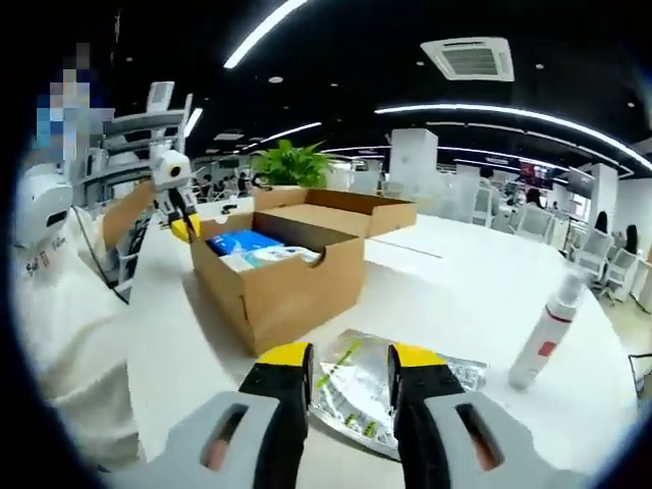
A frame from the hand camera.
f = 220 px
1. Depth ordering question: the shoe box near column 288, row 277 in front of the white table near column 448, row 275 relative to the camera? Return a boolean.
true
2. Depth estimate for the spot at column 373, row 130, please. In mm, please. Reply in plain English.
Relative to the camera, the spot at column 373, row 130 sits at a depth of 4780 mm.
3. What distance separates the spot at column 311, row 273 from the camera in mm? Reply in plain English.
From the viewpoint of this photo, the spot at column 311, row 273 is 198 mm away.
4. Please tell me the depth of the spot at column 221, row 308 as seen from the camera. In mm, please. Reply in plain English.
The spot at column 221, row 308 sits 220 mm from the camera.
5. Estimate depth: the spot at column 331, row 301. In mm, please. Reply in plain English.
The distance between the lens and the spot at column 331, row 301 is 233 mm.
